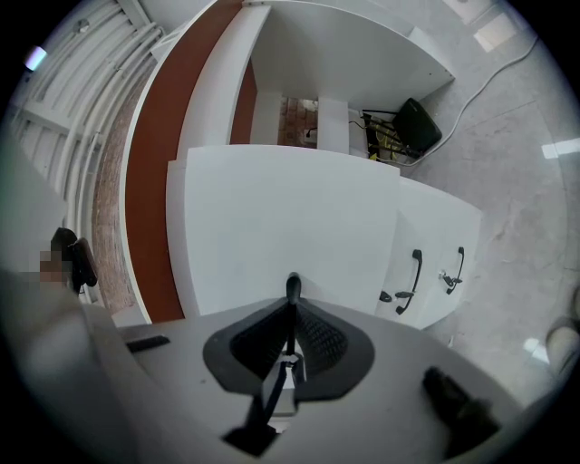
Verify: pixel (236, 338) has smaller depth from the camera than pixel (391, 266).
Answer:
yes
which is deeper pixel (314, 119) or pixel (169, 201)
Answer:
pixel (314, 119)
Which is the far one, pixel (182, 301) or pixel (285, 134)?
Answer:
pixel (285, 134)
